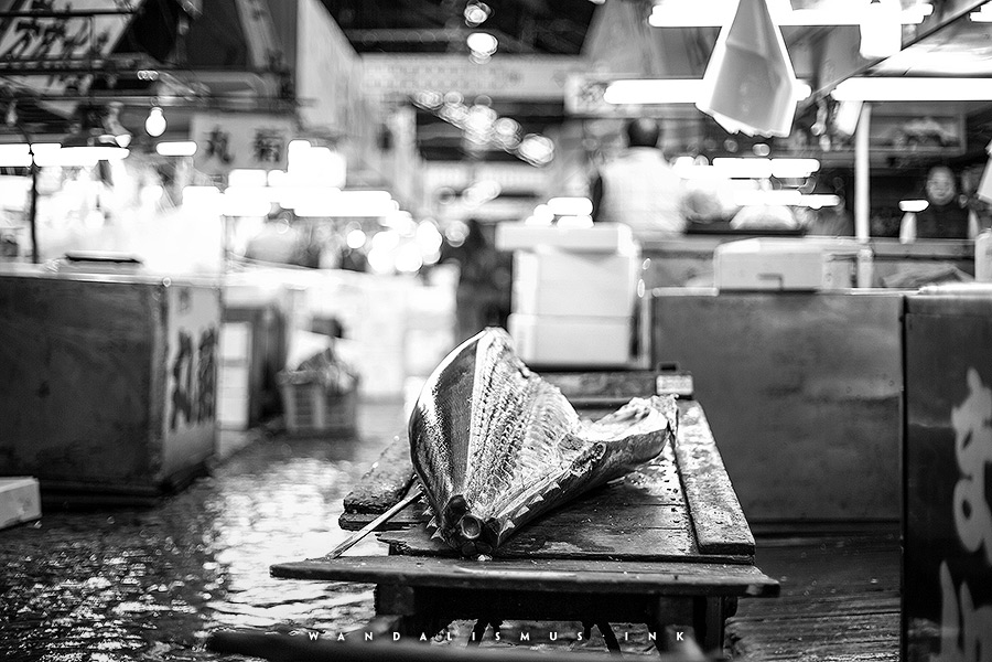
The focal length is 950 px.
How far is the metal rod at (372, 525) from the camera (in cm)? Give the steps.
Endpoints: (331, 559), (420, 488)
True size ≈ 31.6 cm
Size in pixels = √((420 - 331)² + (559 - 488)²) = 114 px
Distance = focal length · true size / size in pixels = 950 · 31.6 / 114 = 263.3 cm
